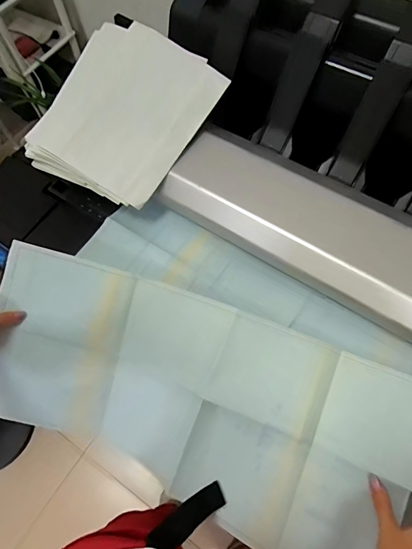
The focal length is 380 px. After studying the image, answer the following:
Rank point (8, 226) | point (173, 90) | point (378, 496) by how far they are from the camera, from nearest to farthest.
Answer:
1. point (378, 496)
2. point (173, 90)
3. point (8, 226)

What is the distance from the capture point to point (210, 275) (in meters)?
0.650

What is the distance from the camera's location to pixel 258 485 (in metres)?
0.535

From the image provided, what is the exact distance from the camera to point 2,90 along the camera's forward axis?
1.242 meters

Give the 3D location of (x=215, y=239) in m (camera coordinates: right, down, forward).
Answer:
(0.018, -0.062, 0.669)

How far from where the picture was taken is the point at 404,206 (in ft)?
2.278

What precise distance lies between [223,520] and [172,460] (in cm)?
10.8

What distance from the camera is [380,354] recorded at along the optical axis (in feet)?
1.931

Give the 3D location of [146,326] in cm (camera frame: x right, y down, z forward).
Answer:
(-9.8, 8.6, 62.4)

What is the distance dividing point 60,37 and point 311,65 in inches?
40.23

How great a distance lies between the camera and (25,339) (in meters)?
0.642

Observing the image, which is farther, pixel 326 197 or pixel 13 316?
pixel 326 197

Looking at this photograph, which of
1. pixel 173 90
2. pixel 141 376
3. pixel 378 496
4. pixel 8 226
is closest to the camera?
pixel 378 496

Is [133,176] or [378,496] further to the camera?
[133,176]

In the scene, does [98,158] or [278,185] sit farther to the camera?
[278,185]

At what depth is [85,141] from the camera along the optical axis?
66.3 centimetres

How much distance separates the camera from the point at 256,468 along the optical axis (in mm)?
541

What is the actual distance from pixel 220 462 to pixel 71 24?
4.659 ft

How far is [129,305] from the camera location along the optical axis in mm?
629

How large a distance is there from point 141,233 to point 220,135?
24.1 cm

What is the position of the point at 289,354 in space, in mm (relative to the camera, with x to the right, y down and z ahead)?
(124, 118, 556)

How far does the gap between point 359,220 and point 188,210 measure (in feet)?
1.097

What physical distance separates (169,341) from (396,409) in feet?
1.136
